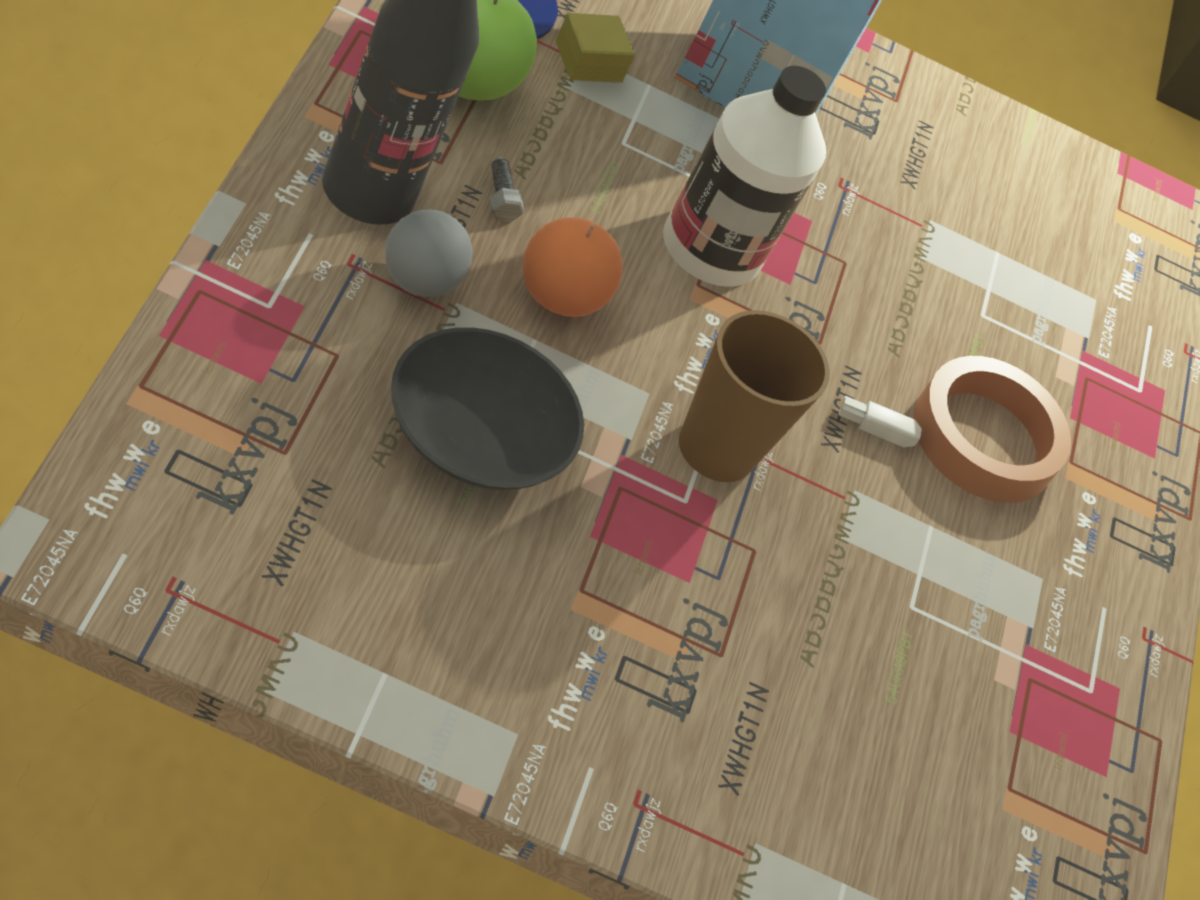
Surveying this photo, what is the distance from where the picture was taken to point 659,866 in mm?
1158

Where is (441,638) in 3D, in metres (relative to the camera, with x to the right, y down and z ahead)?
(-0.085, 0.102, 1.198)

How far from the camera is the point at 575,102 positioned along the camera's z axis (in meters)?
1.500

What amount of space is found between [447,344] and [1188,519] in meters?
0.510

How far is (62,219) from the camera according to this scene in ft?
7.184

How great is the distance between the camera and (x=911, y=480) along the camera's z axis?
139.1 cm

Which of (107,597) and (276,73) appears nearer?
(107,597)

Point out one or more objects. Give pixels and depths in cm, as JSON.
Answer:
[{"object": "plug", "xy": [881, 422], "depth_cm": 139.3}, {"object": "cup", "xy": [741, 415], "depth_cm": 127.8}]

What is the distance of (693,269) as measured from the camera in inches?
56.41

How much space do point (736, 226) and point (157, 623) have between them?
46.4 centimetres

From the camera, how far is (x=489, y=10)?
4.657 ft

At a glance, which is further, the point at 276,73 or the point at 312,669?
the point at 276,73

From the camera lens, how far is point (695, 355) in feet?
4.571

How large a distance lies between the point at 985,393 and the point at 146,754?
810 mm

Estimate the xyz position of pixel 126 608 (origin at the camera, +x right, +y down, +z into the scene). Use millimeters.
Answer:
(-244, 82, 1144)

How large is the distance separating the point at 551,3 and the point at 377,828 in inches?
29.19

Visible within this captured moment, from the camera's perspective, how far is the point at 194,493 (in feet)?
3.941

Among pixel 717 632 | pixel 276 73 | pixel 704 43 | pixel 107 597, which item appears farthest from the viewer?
pixel 276 73
